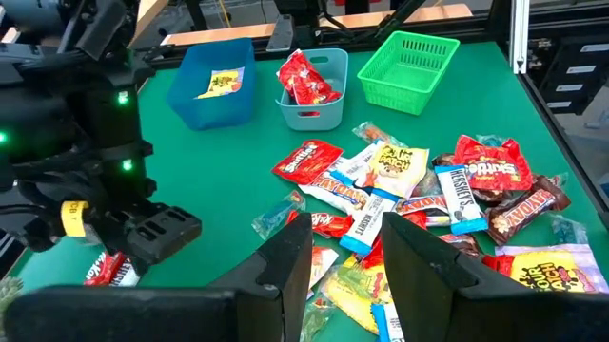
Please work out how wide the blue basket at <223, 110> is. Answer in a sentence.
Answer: The blue basket at <223, 110> is approximately 142 mm in width.
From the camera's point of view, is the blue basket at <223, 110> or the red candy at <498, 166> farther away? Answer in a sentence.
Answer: Of the red candy at <498, 166> and the blue basket at <223, 110>, the one with the larger depth is the blue basket.
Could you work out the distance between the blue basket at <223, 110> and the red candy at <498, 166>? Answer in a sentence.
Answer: The red candy at <498, 166> lies at a distance from the blue basket at <223, 110> of about 395 mm.
